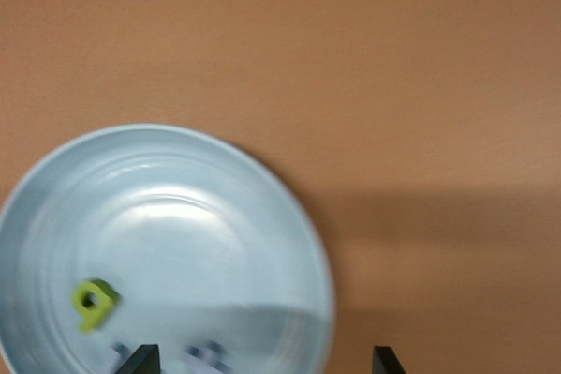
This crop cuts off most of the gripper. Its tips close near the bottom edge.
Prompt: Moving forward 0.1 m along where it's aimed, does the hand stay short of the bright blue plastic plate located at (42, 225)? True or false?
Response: False.

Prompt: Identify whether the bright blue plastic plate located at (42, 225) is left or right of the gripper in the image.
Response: Left.

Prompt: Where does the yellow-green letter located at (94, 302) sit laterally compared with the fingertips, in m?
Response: Left 0.112 m.

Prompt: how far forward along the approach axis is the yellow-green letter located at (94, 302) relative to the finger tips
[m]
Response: 0.062 m.

